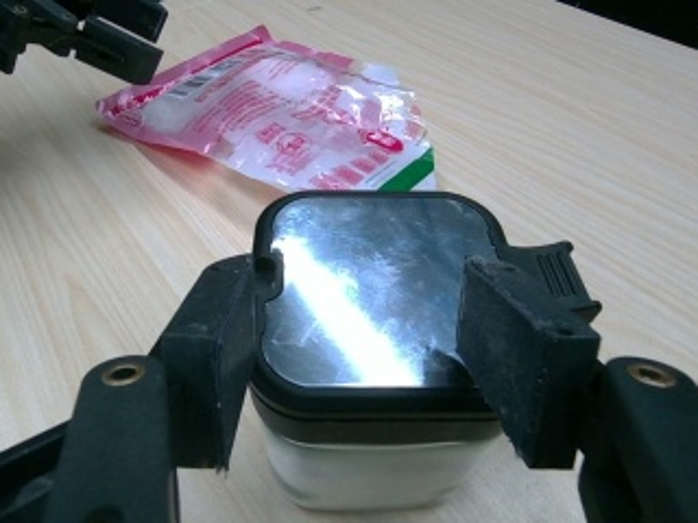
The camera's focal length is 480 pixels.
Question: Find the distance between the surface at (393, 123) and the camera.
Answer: 291 mm

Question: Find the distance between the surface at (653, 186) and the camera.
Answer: 305 mm

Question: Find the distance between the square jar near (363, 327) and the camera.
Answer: 124 mm

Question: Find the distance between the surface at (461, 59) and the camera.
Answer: 405 mm

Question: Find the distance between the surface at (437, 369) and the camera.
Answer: 105 mm

